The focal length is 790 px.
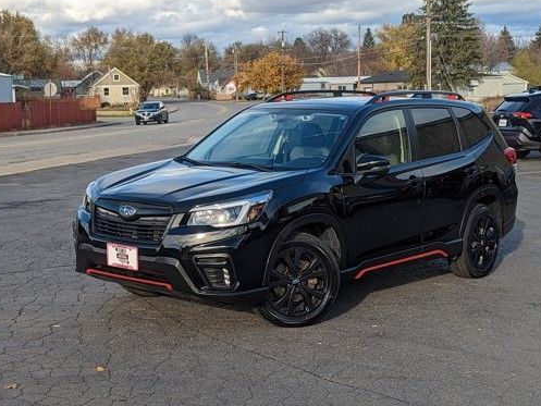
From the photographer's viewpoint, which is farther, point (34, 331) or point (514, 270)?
point (514, 270)

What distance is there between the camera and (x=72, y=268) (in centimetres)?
779

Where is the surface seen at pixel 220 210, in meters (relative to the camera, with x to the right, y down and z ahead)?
(-0.34, 0.05, 5.40)

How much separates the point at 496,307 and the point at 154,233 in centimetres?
285

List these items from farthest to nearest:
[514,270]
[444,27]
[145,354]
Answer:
[444,27], [514,270], [145,354]

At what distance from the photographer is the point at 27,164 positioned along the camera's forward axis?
20.2m

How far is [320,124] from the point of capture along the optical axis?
653cm

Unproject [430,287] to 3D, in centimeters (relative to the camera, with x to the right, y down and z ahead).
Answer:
(142, 75, 700)

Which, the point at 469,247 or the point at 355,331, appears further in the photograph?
the point at 469,247

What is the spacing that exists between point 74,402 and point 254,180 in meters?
2.08

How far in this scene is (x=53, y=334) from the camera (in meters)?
5.66

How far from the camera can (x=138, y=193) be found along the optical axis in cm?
569

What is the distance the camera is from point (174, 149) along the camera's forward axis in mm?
24678

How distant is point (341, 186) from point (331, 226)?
12.8 inches

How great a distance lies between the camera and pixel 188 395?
448 cm

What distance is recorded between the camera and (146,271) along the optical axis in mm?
5459

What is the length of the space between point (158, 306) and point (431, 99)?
311 cm

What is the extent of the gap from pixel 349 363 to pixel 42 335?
220 cm

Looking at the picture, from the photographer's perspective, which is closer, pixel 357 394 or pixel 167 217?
pixel 357 394

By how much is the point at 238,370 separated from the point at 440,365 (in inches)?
50.2

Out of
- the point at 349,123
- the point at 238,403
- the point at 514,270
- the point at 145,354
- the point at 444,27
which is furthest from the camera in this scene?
the point at 444,27

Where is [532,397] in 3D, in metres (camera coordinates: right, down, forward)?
(1.48, 1.10, 4.44)

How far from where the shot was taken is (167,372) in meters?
4.85
